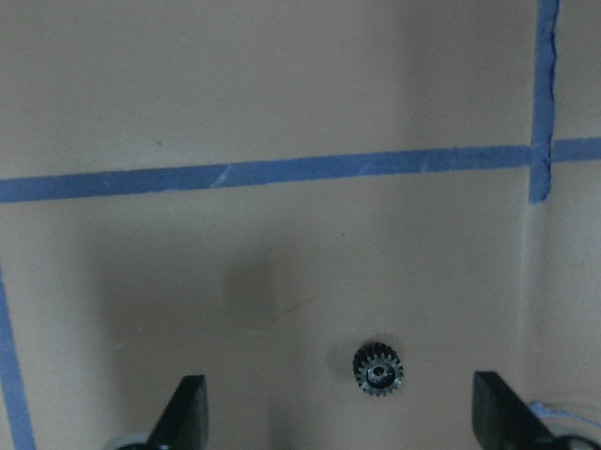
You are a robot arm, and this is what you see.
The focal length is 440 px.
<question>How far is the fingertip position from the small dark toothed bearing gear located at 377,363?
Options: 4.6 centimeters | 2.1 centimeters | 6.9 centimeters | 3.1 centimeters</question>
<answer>4.6 centimeters</answer>
